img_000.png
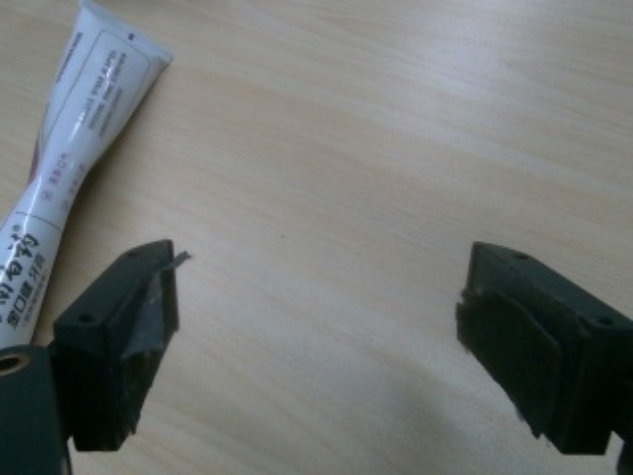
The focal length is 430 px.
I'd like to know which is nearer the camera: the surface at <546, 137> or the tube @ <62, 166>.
Pretty sure it's the tube @ <62, 166>.
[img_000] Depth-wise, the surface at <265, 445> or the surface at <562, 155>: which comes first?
The surface at <265, 445>, by the look of it.
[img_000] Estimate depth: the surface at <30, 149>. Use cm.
I'd estimate 18.6 cm.
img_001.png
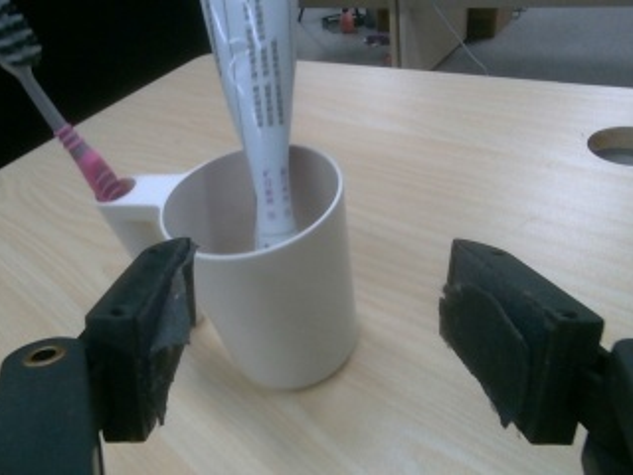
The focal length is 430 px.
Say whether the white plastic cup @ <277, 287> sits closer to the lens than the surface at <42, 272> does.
Yes
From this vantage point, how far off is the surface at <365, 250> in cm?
That's 27.8 cm.
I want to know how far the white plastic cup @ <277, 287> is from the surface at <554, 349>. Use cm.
Around 10.5 cm.
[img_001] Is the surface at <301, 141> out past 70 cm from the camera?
No
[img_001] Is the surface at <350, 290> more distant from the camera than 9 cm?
Yes
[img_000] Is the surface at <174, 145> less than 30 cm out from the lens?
Yes
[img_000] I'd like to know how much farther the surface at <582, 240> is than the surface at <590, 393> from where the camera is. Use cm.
Around 9.1 cm deeper.
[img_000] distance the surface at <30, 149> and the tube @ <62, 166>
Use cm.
Roughly 6.7 cm in a straight line.
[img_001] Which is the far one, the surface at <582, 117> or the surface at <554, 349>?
The surface at <582, 117> is the farther one.
